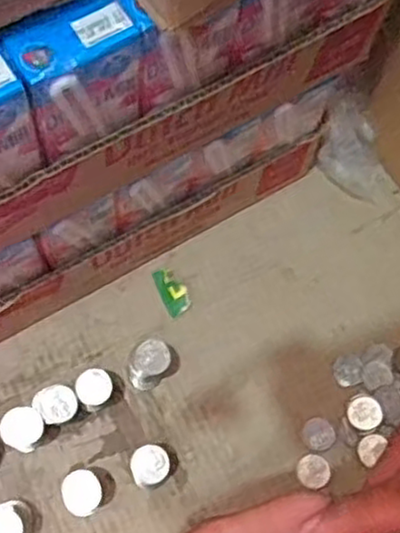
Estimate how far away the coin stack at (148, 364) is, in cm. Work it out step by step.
Edge pixels: (150, 338), (150, 389)
True size: about 3.3 cm
Apparent size = 389 - 338 = 51 px
Focal length: about 730 px
Depth = focal length * true size / apparent size = 730 * 3.3 / 51 = 47.2 cm
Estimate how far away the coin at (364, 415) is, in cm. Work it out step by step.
Edge pixels: (345, 413), (383, 413)
True size: about 2.5 cm
Apparent size = 383 - 345 = 38 px
Depth = focal length * true size / apparent size = 730 * 2.5 / 38 = 48.0 cm
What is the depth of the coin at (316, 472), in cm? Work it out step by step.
Edge pixels: (313, 453), (313, 490)
True size: about 2.3 cm
Apparent size = 490 - 453 = 37 px
Depth = focal length * true size / apparent size = 730 * 2.3 / 37 = 45.4 cm
